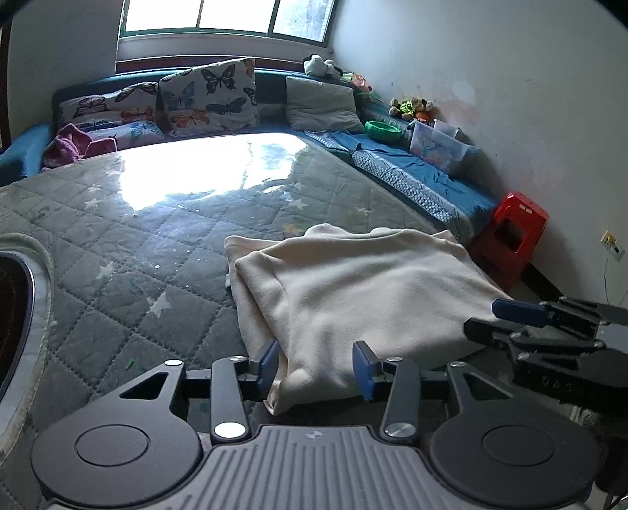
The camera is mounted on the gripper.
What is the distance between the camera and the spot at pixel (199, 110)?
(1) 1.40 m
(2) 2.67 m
1
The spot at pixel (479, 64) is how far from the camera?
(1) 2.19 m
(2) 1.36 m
2
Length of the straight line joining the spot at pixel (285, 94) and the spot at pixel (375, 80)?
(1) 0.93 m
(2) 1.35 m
1
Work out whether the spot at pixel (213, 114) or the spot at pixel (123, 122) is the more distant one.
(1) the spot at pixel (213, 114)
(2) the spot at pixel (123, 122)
1
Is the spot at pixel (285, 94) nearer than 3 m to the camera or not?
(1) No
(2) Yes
2
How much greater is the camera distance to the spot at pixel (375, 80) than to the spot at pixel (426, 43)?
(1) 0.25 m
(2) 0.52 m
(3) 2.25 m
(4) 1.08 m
2
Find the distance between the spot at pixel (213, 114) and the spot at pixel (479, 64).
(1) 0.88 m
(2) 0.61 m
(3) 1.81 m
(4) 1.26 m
3
